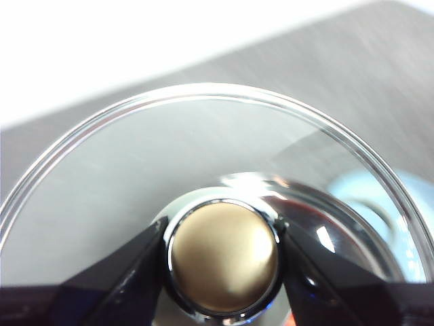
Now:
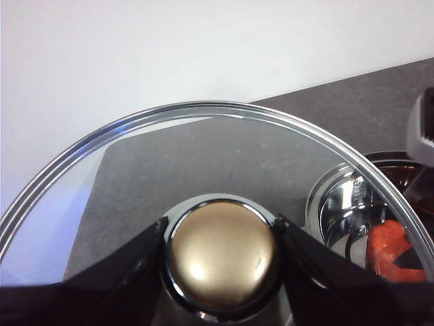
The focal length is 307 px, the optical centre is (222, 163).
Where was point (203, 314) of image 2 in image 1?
moved
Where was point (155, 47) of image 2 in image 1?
out of view
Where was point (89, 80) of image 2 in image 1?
out of view
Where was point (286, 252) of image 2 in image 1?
on the gripper
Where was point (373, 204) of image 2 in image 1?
hidden
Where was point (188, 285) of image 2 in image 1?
moved
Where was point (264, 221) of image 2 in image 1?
moved
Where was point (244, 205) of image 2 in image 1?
moved
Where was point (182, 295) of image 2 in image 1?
moved
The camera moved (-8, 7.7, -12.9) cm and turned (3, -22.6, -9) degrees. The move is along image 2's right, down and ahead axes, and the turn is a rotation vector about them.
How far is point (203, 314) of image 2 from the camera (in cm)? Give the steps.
Match in image 1: it moved, so can't triangulate
Estimated depth ≈ 9.8 cm
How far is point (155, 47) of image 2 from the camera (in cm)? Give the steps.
Match in image 1: out of view, so can't triangulate
Estimated depth ≈ 74.9 cm
